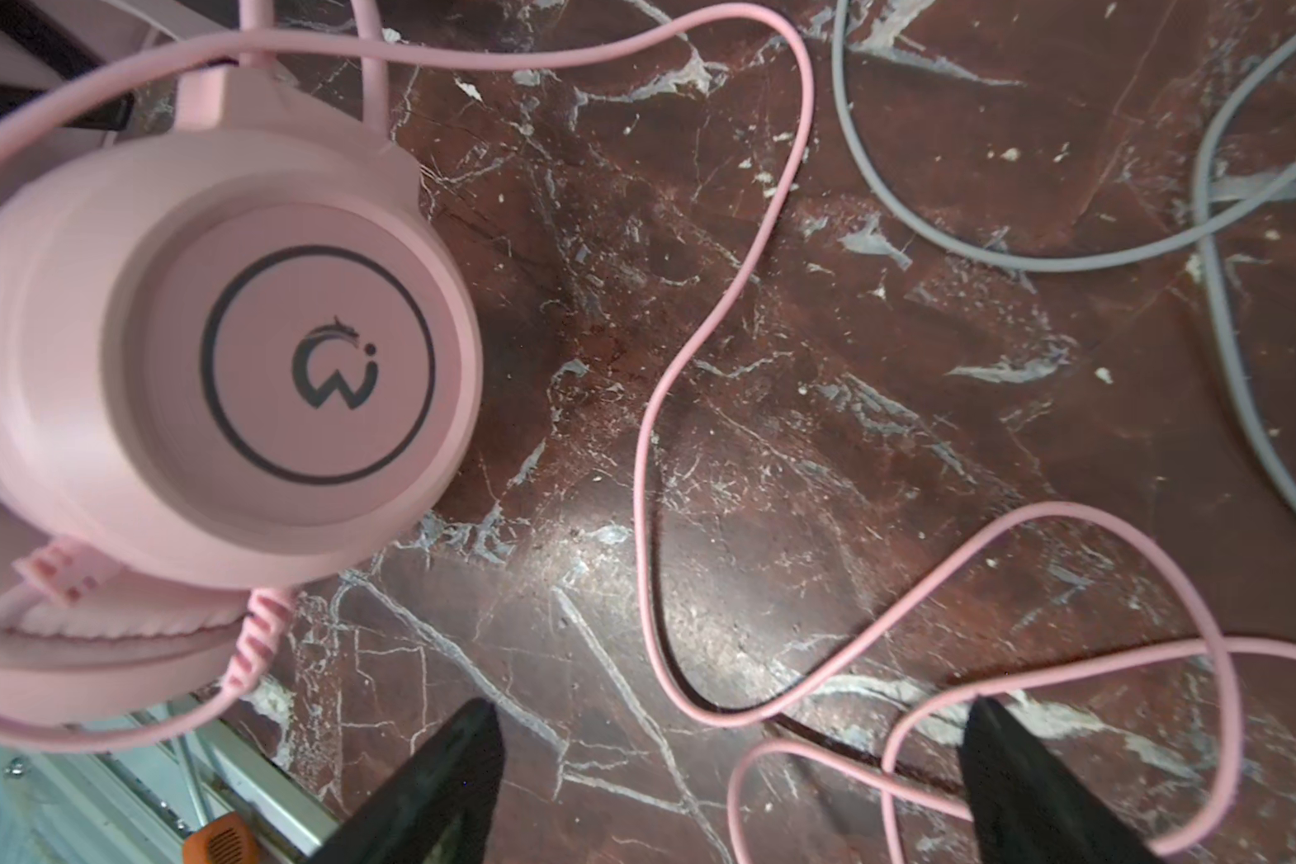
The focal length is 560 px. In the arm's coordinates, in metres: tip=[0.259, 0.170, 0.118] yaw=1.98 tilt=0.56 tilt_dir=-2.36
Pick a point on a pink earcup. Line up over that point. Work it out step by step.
Pink earcup: pixel (205, 352)
Spot straight below the gripper: (789, 569)
Offset right in the picture: about -0.105 m
Offset up in the picture: about 0.062 m
Picture right, in the arm's axes = (cos(yaw), sin(yaw)) = (cos(1.98), sin(1.98)) = (-0.398, 0.917)
Picture up, in the arm's axes = (-sin(yaw), cos(yaw)) = (-0.917, -0.398)
Move = offset right * picture right + offset up * picture up = -0.105 * (-0.398, 0.917) + 0.062 * (-0.917, -0.398) = (-0.015, -0.121) m
Goal = tip + move = (0.259, 0.170) + (-0.015, -0.121) = (0.244, 0.049) m
Distance to move = sqrt((-0.015)^2 + (-0.121)^2) = 0.122 m
Lined up to begin with (within 0.02 m)? 0.122 >= 0.02, so no
